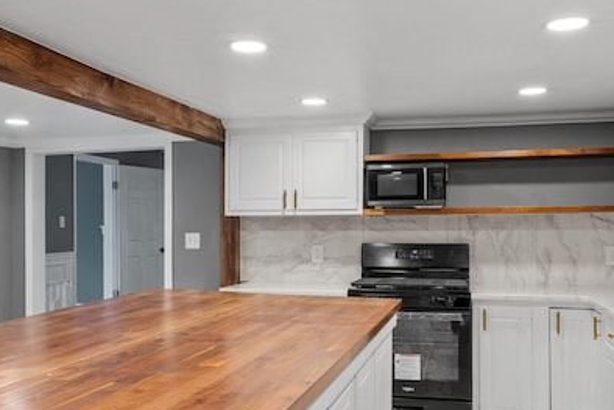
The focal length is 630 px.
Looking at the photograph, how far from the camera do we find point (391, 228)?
4714 mm

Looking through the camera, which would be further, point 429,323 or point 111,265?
point 111,265

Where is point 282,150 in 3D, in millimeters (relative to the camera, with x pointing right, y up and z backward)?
(-173, 392, -4578)

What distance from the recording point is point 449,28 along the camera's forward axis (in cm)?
252

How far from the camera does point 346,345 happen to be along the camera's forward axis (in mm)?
1766

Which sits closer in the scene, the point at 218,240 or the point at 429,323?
the point at 429,323

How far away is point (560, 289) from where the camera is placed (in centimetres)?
433

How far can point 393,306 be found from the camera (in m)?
2.68

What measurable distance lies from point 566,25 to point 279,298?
1.65 meters

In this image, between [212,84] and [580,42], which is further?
[212,84]

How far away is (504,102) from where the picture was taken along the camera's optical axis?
3.95 m

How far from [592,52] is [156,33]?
1.91 meters

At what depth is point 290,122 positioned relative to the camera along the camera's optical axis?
453cm

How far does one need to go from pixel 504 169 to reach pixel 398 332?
4.71ft

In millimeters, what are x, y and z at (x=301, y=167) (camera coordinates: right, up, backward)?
(-37, 266, -4529)

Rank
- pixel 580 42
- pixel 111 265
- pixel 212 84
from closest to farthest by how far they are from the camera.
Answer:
pixel 580 42 < pixel 212 84 < pixel 111 265

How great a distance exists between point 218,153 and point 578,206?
2713 mm

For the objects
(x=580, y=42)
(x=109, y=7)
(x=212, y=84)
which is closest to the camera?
(x=109, y=7)

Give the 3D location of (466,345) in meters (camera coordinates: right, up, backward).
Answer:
(1.01, -0.88, -3.94)

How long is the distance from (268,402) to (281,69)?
224 cm

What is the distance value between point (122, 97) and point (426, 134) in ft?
7.45

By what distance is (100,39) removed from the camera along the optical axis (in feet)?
8.80

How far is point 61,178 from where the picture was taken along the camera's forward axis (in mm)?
6875
